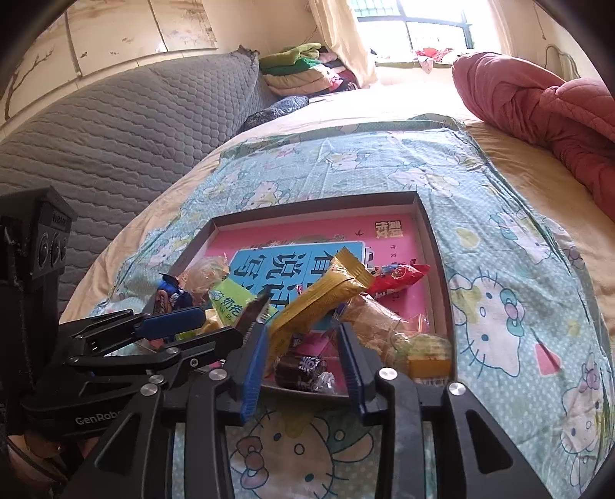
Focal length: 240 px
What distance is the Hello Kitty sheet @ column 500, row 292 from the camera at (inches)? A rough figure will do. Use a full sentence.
From the viewpoint of this photo, the Hello Kitty sheet @ column 500, row 292 is 6 in away.
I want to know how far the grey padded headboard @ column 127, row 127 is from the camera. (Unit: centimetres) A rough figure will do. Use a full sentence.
The estimated depth of the grey padded headboard @ column 127, row 127 from the camera is 52 cm.
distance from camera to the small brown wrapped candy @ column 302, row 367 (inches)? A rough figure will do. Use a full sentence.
The small brown wrapped candy @ column 302, row 367 sits 6 in from the camera.
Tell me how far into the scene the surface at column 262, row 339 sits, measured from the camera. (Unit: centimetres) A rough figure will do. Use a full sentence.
The z-distance from the camera to the surface at column 262, row 339 is 11 cm.
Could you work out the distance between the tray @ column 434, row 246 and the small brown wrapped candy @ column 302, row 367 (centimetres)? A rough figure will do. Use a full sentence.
A straight line from the tray @ column 434, row 246 to the small brown wrapped candy @ column 302, row 367 would be 15 cm long.
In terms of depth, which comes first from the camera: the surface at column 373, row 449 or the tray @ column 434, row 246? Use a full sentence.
In the comparison between the surface at column 373, row 449 and the tray @ column 434, row 246, the closer to the camera is the surface at column 373, row 449.
